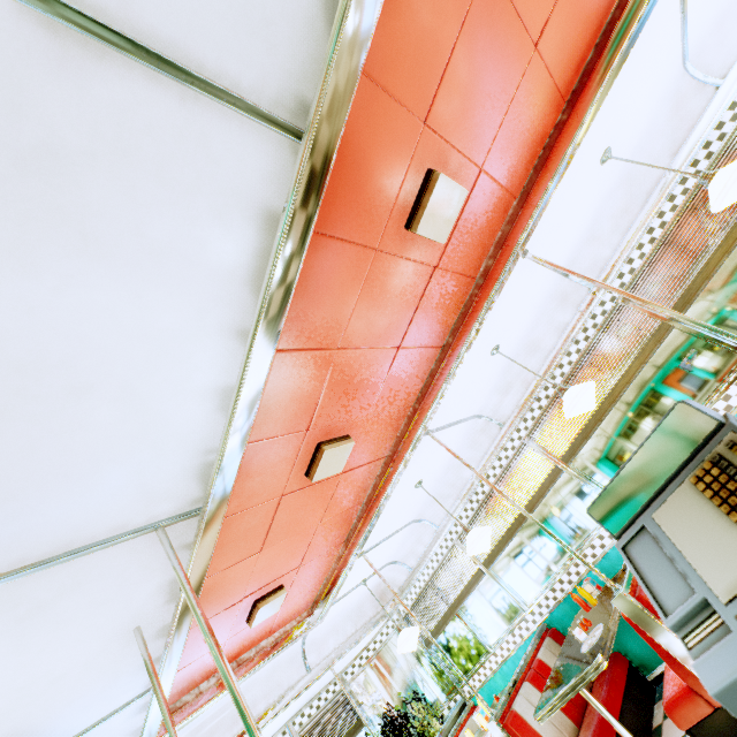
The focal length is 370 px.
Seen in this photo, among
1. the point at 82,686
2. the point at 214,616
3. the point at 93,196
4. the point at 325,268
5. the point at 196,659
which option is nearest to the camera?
the point at 93,196

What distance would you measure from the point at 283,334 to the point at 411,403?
190 centimetres

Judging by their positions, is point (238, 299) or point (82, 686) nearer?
point (238, 299)

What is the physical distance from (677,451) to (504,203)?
2524 mm

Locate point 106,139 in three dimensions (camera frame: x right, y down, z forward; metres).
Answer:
(-0.74, -0.64, 1.04)

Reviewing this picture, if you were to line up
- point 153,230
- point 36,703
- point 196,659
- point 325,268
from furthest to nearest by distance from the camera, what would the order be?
1. point 196,659
2. point 36,703
3. point 325,268
4. point 153,230

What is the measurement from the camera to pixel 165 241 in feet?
4.17

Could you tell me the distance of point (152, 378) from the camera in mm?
1514

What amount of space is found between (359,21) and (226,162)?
64 cm

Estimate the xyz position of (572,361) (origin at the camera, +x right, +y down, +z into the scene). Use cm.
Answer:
(245, -9, 442)

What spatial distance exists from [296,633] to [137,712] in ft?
6.30

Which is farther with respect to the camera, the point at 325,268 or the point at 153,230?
the point at 325,268

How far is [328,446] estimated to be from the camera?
286 centimetres

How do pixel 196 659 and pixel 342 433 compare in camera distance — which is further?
pixel 196 659

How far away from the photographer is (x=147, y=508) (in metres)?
1.88

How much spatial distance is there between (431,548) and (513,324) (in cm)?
379

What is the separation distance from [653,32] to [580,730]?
6052 mm

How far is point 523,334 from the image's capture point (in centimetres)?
440

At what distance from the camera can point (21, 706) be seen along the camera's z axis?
2033 mm

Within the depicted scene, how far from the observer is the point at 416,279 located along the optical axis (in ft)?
8.46

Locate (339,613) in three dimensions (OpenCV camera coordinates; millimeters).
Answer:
(-446, 3715, 5594)

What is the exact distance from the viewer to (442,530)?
221 inches

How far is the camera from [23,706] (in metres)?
2.04
